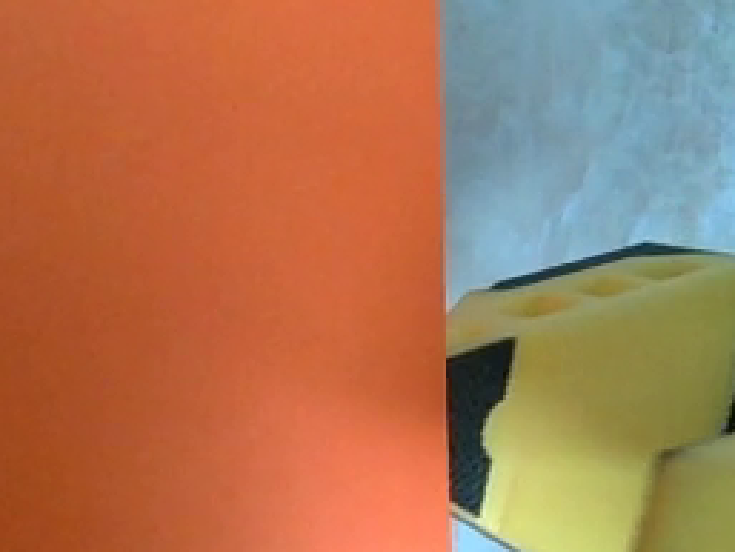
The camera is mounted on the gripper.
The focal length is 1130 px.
Question: What's the camera's distance to the spot at pixel (110, 167)?
Answer: 101 mm.

Question: So how far away from us is the spot at pixel (18, 70) in this picture?
Answer: 95 mm.

Question: How far back from the lens is the spot at pixel (150, 115)?
Answer: 103 mm.

Question: hey which is further back, the spot at pixel (296, 175) or the spot at pixel (682, 18)
Answer: The spot at pixel (682, 18).

